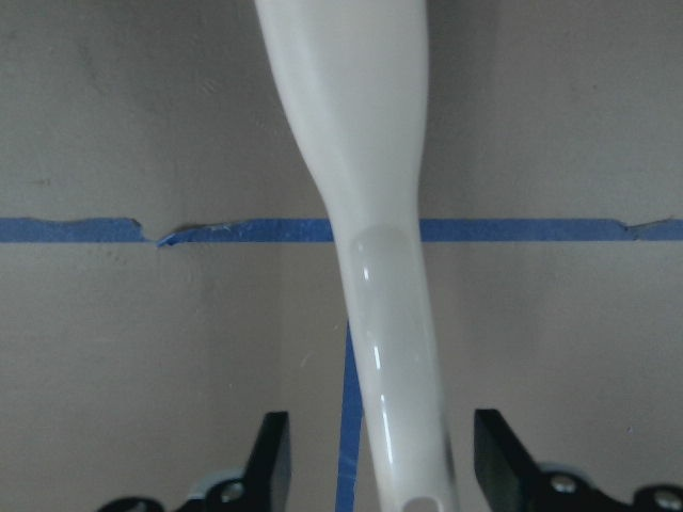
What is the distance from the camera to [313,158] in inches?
4.94

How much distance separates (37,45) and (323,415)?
0.184 meters

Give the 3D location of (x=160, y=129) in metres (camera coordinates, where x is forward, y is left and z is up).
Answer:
(0.167, 0.062, 0.043)

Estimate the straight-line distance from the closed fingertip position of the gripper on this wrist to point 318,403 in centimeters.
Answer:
7.5

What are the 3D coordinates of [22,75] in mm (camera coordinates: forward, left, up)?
(156, 101, 58)

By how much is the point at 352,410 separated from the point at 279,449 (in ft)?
0.355

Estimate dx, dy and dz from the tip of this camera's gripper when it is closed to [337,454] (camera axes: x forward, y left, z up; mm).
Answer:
(87, 15, -41)

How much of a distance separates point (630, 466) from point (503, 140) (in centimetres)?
21.0

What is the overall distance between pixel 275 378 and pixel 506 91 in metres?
0.150

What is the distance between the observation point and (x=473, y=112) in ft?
0.569

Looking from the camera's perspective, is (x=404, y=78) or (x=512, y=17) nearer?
(x=404, y=78)

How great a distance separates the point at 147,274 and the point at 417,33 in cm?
13.4

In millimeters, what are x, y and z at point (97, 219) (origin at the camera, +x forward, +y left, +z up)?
(180, 89, 14)

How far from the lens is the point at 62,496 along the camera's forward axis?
0.800ft

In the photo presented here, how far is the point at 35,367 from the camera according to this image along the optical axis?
8.15 inches

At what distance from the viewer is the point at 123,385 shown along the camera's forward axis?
21.6 cm

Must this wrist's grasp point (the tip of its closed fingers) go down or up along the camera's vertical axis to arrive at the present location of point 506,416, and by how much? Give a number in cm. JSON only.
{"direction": "down", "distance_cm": 2.1}

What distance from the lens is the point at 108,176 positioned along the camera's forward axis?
6.81 inches

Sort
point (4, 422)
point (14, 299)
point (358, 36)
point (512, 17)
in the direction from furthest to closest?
point (4, 422)
point (14, 299)
point (512, 17)
point (358, 36)

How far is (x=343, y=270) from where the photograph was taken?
0.445 ft

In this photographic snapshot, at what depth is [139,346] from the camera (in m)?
0.207

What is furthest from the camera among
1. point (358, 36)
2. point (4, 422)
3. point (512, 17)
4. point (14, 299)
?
point (4, 422)

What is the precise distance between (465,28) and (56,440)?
0.796ft

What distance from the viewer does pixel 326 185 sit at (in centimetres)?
12.8

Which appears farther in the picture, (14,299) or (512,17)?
(14,299)

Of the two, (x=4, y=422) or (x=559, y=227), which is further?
(x=4, y=422)

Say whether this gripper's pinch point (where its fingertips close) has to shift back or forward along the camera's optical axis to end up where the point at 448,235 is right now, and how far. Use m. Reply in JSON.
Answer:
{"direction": "forward", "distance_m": 0.035}
